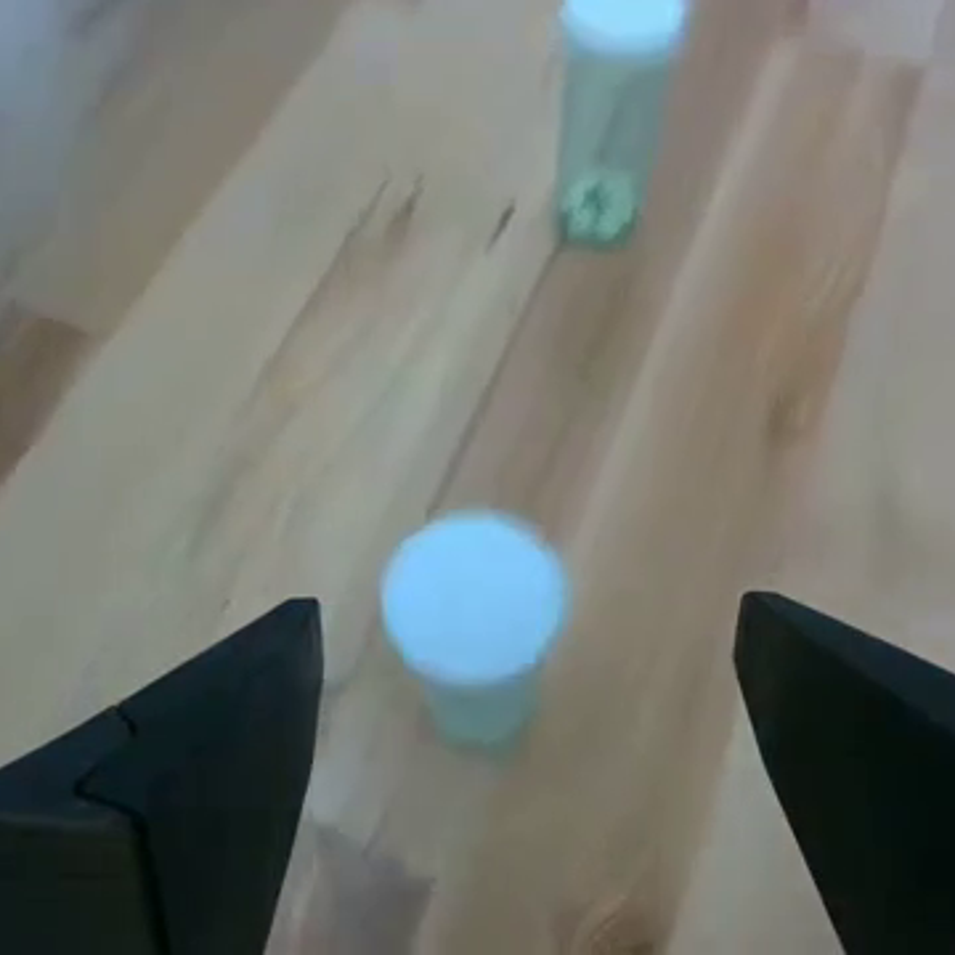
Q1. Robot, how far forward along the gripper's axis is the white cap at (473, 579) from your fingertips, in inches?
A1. 0.6

